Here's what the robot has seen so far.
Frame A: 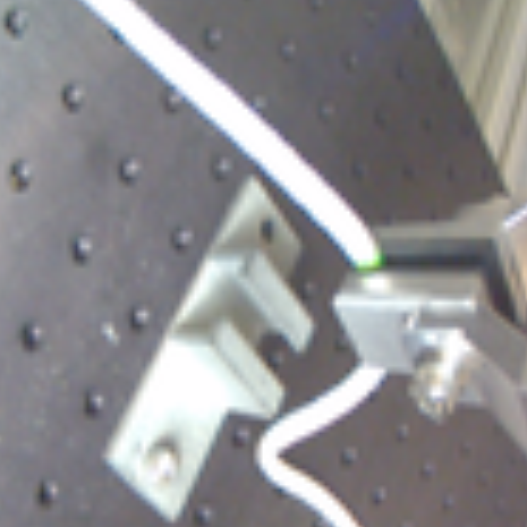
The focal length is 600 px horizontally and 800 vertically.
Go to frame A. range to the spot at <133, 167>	7.1 inches
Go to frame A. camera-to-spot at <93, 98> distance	6.9 inches
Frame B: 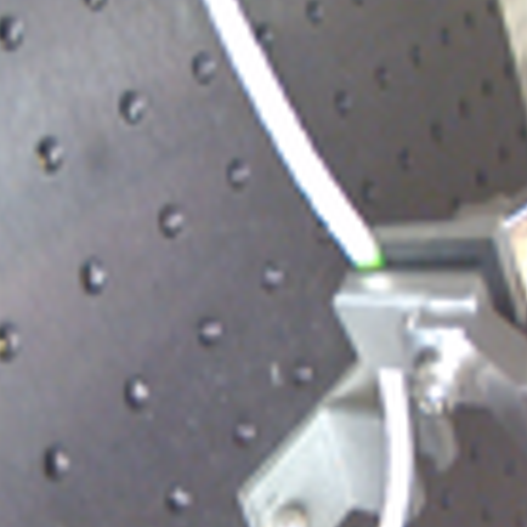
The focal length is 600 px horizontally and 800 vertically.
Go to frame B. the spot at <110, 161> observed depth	5.8 inches
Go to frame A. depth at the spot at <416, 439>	10.3 inches
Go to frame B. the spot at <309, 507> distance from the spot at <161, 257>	2.9 inches
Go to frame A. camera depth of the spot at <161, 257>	7.4 inches
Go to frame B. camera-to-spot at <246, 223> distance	6.7 inches
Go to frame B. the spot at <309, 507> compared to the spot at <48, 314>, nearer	the spot at <48, 314>
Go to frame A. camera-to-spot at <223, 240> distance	7.9 inches
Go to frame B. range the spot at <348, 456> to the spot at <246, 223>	2.4 inches
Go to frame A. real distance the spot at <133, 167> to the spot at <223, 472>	3.2 inches
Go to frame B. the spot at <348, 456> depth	7.1 inches
